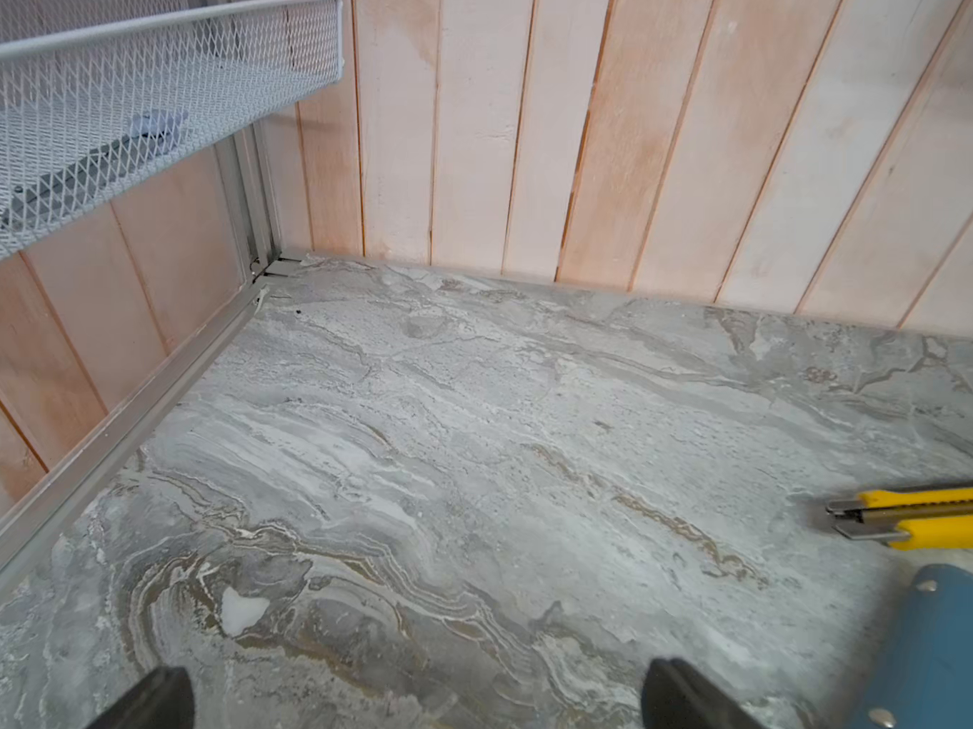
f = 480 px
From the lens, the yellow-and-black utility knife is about 216 mm away.
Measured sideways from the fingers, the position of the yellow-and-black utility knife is 244 mm right.
